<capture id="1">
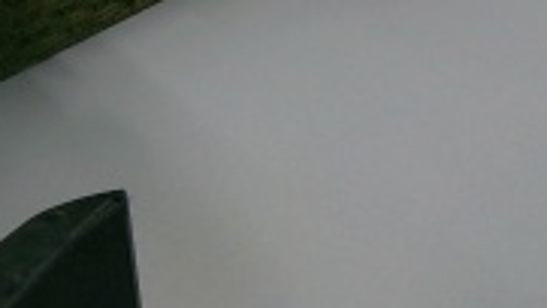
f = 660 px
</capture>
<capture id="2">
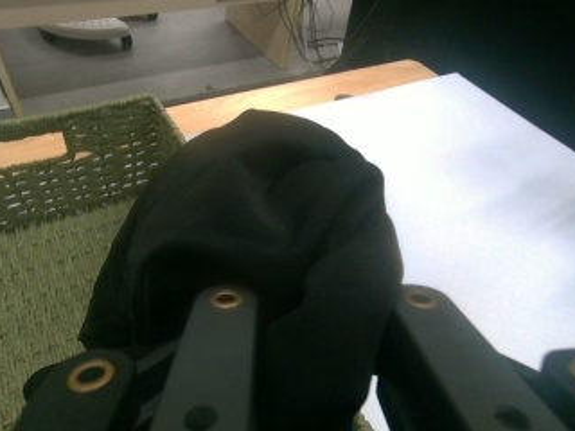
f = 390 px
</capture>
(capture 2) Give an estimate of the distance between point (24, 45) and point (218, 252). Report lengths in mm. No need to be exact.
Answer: Just about 2123 millimeters.
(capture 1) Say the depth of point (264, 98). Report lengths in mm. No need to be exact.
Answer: It's 355 millimeters away.
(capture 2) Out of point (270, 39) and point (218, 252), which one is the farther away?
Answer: Point (270, 39) lies farther out.
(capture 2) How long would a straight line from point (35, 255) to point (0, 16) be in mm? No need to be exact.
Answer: ~1188 millimeters
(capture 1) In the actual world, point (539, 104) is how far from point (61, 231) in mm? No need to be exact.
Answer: They're about 255 millimeters apart.
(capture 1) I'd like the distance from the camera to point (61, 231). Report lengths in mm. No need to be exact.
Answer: Approximately 82 millimeters.
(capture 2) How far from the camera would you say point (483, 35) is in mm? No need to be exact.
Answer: The camera is 1315 millimeters from point (483, 35).
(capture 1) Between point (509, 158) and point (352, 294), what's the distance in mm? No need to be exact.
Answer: I'd say 91 millimeters.
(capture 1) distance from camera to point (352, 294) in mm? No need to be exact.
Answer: 241 millimeters or so.
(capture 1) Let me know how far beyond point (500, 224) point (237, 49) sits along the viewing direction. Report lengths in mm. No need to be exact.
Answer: That's about 157 millimeters.
